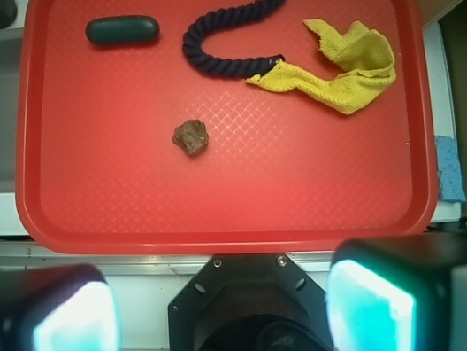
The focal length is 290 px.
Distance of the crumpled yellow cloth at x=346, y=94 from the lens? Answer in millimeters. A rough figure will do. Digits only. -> 273
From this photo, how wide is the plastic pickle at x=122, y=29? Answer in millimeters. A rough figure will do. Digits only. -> 25
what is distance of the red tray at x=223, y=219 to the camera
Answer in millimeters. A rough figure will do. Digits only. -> 283
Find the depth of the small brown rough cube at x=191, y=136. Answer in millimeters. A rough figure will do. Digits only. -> 260
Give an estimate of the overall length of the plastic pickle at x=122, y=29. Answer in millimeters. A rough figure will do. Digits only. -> 73
